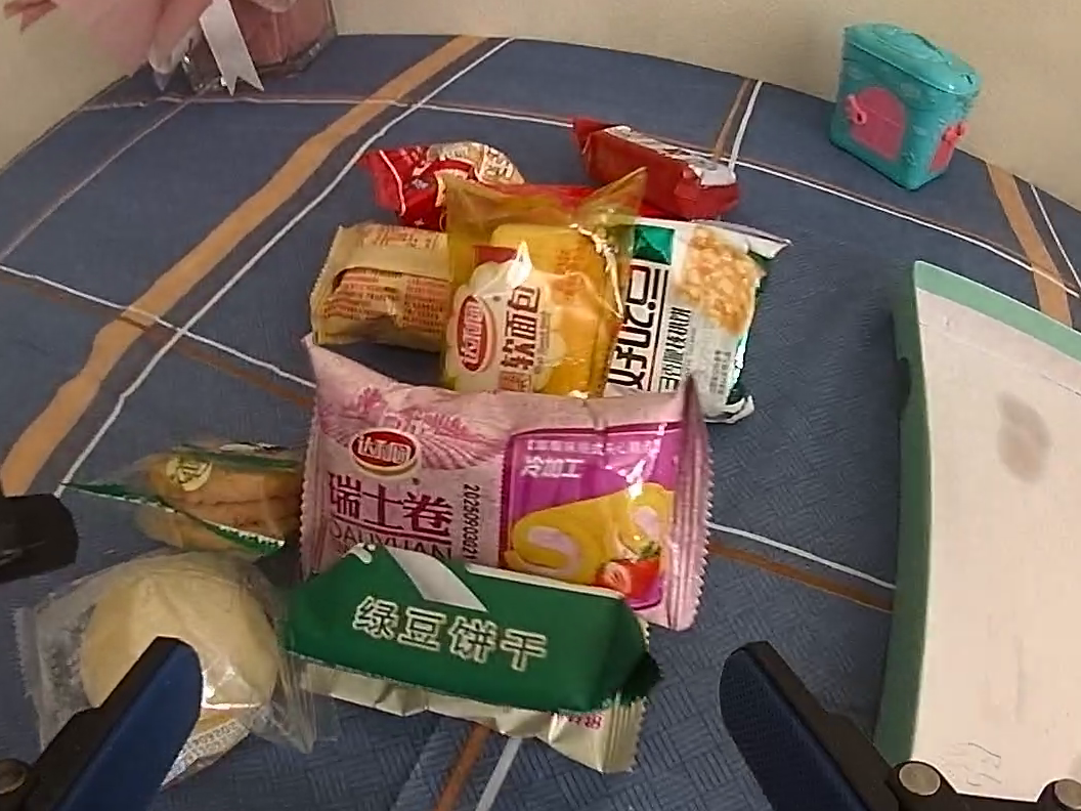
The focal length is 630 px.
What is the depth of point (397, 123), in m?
0.356
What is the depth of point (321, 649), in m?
0.126
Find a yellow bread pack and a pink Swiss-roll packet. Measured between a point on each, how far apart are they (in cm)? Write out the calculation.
Yellow bread pack: pixel (537, 257), depth ≈ 16.8 cm
Pink Swiss-roll packet: pixel (595, 494), depth ≈ 13.2 cm
Offset in the image plane ≈ 6.4 cm
Depth offset = 16.8 − 13.2 = 3.6 cm
Total distance = √(offset in the image plane² + depth offset²) = √(6.4² + 3.6²) = 7.3 cm
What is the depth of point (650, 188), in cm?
25.4
